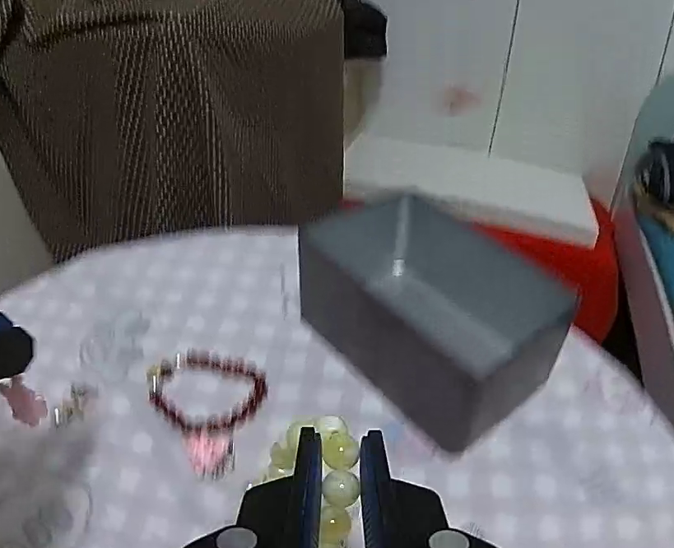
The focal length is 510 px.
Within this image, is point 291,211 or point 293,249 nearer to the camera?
point 293,249

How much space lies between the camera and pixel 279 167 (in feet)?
2.855

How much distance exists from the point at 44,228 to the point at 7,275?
121mm

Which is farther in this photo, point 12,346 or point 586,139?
point 586,139

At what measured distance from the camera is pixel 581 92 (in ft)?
3.781

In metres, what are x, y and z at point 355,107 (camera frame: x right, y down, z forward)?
(0.049, -0.453, 1.330)

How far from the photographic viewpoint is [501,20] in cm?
111.8

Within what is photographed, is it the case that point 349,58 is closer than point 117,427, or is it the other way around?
point 117,427

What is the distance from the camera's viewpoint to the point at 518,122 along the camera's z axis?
1.260m

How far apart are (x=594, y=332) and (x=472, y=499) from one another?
3.559ft

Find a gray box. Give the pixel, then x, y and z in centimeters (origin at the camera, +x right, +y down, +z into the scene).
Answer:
[434, 309], at (6.6, 2.4, 34.4)

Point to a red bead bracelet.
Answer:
(211, 392)

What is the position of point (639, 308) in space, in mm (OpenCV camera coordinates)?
(655, 63, 963)

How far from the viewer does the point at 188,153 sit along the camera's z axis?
0.667m

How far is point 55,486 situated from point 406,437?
7.74 inches

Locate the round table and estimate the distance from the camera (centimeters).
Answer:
(503, 508), 22.8 centimeters

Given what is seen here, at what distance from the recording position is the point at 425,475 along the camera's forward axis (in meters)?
0.245

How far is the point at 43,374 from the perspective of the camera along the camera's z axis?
0.290 metres

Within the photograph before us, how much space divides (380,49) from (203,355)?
3.411ft

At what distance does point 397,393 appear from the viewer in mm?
272
